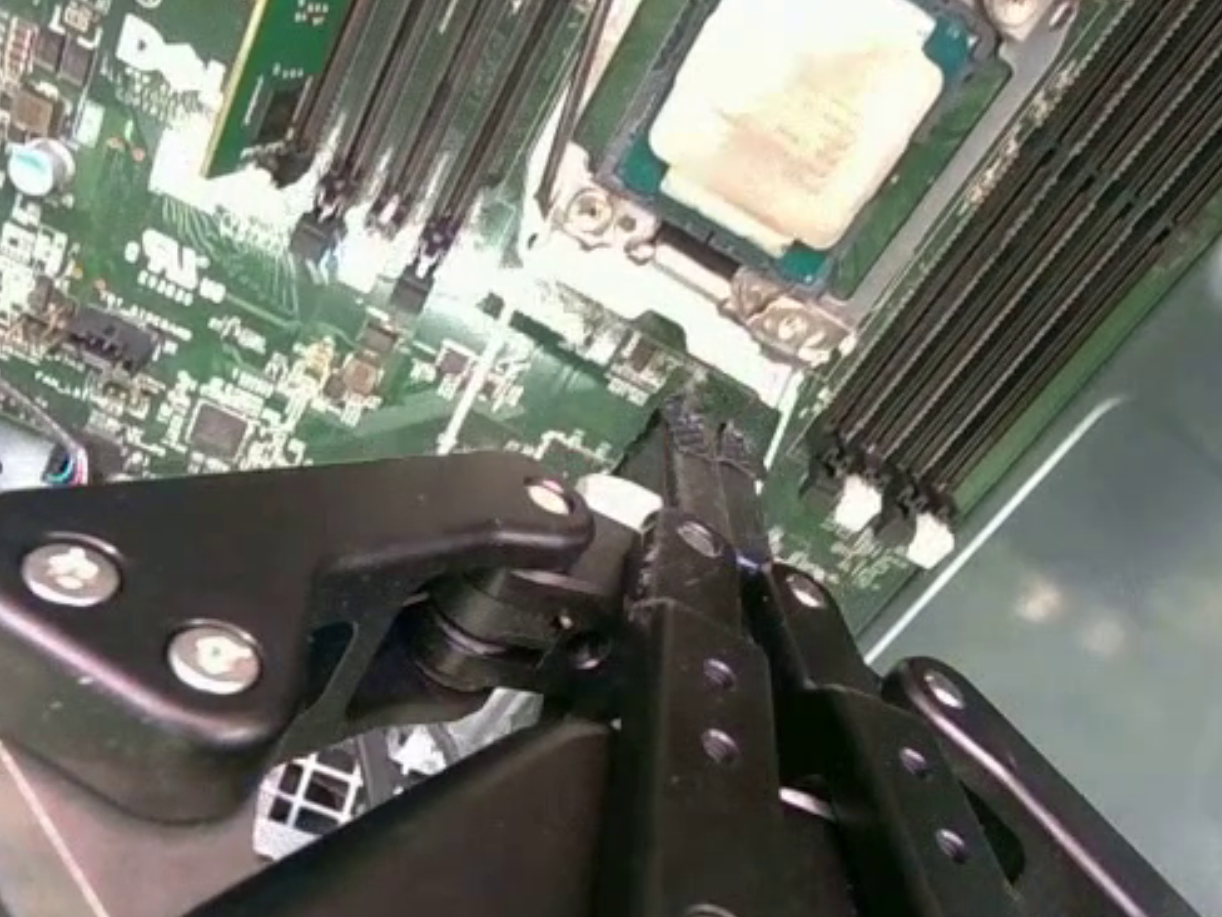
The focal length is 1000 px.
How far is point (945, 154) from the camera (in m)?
0.190
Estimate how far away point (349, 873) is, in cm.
6.3
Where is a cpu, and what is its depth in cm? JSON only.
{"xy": [812, 83], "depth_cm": 17.7}
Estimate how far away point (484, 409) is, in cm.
22.2
